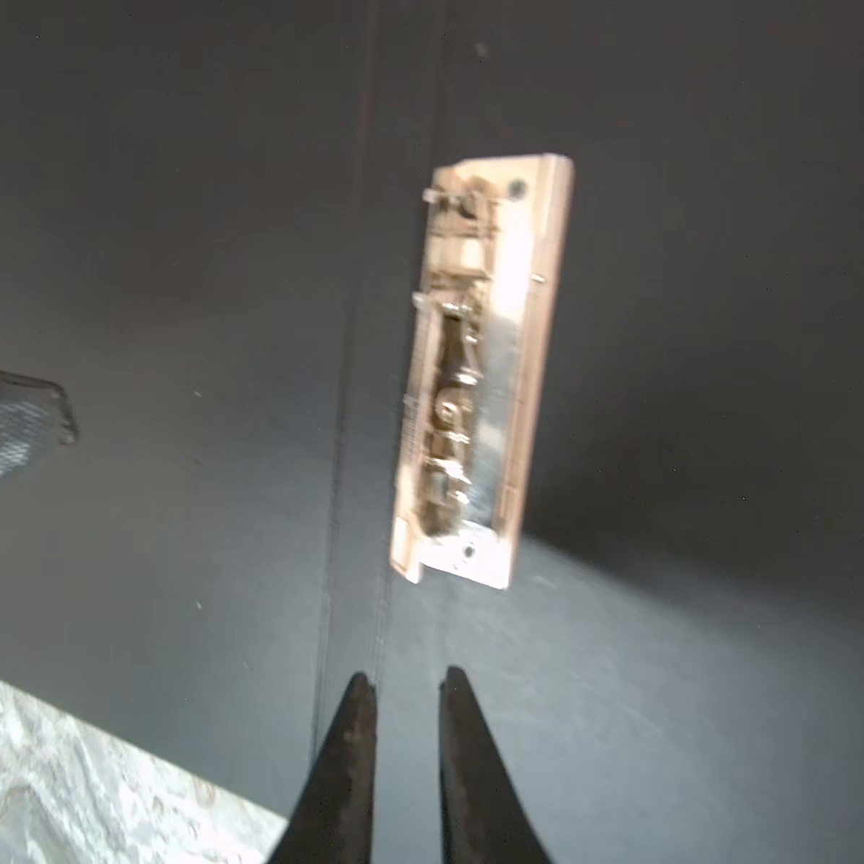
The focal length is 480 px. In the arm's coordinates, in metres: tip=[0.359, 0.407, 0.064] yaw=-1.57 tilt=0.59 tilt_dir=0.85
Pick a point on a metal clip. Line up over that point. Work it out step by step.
Metal clip: at (497, 202)
Going straight down, the gripper lands at: (468, 605)
Offset right in the picture ~ 0.008 m
Offset up in the picture ~ 0.098 m
Picture right, in the arm's axes = (cos(yaw), sin(yaw)) = (cos(-1.57), sin(-1.57)) = (0.001, -1.000)
Picture up, in the arm's axes = (-sin(yaw), cos(yaw)) = (1.000, 0.001)
Move = offset right * picture right + offset up * picture up = 0.008 * (0.001, -1.000) + 0.098 * (1.000, 0.001) = (0.098, -0.008) m
New position = tip + move = (0.359, 0.407) + (0.098, -0.008) = (0.457, 0.399) m
Length of the move = sqrt(0.098**2 + (-0.008)**2) = 0.098 m
Lined up before moving (within 0.02 m)? 0.098 >= 0.02, so no
